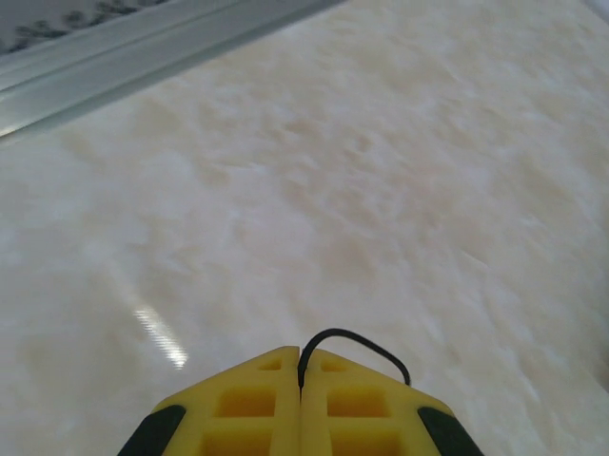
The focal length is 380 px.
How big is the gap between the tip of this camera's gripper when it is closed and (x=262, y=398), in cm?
2.2

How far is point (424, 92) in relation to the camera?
29.5 centimetres

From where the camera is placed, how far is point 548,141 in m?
0.31

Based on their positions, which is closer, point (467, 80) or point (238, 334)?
point (238, 334)

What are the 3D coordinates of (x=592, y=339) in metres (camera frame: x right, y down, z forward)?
(0.196, 0.072, 0.246)

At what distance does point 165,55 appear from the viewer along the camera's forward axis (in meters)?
0.27

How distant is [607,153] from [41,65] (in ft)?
1.49

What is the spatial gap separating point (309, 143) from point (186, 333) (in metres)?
0.14

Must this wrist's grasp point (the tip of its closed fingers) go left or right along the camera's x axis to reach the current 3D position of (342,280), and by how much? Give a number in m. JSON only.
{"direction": "right", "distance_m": 0.025}

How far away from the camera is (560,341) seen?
0.787 ft

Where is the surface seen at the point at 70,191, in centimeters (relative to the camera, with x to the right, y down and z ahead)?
(-12.0, -2.1, 19.6)

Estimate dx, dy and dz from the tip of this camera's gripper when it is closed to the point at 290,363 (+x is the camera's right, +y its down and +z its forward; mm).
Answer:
(-2, -5, -12)

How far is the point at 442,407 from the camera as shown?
0.07 m

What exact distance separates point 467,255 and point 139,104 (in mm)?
229

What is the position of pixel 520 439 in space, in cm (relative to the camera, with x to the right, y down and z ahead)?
(12.5, 11.7, 20.8)

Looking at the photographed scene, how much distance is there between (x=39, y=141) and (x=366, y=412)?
21.9 centimetres

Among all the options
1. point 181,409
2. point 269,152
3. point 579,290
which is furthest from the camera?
point 579,290

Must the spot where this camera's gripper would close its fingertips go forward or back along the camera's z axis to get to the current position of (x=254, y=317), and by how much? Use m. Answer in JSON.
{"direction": "forward", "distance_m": 0.103}

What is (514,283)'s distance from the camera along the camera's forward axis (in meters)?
0.25

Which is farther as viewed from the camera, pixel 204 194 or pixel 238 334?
pixel 204 194

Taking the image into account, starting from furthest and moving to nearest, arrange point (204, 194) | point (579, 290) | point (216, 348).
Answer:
point (579, 290), point (204, 194), point (216, 348)

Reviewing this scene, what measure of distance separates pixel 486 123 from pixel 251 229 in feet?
0.71

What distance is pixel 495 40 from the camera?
34.6 cm

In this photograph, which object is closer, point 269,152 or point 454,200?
point 269,152

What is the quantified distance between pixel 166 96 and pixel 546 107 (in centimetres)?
31.7

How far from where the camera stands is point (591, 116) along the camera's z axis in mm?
339

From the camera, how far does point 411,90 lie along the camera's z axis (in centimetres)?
29.2
